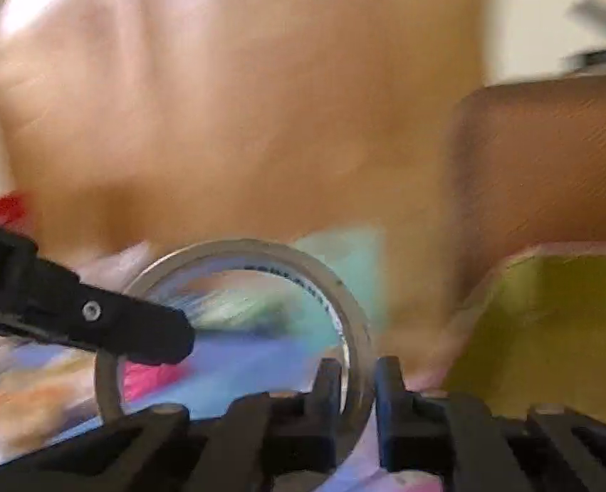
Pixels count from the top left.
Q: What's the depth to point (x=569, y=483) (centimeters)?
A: ~6 cm
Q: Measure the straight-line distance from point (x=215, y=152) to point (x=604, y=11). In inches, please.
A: ~18 in
